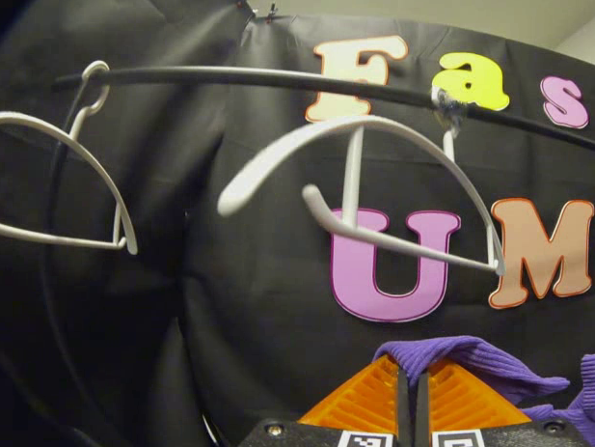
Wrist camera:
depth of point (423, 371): 111 millimeters
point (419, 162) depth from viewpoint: 613 millimeters
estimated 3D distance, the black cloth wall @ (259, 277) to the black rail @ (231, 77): 480 millimeters
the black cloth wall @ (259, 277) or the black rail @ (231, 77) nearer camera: the black rail
